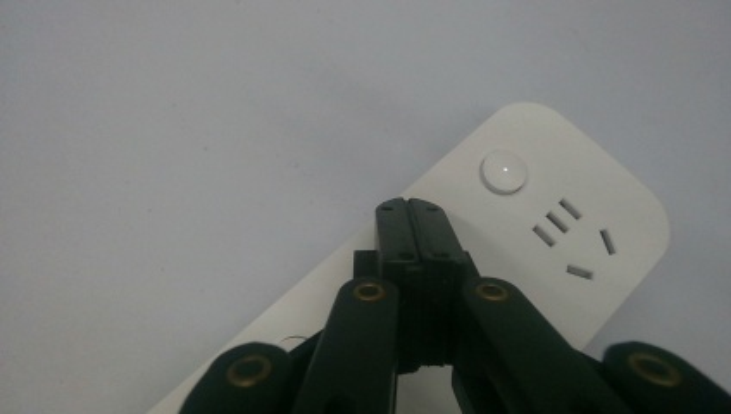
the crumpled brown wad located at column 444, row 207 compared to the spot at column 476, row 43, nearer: not in frame
distance camera to the spot at column 152, row 192: 14.6 cm
the round button located at column 502, row 171 depth: 11.7 cm
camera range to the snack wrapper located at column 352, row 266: no snack wrapper in this image
front-most of the spot at column 99, row 183, the spot at column 559, row 325: the spot at column 559, row 325
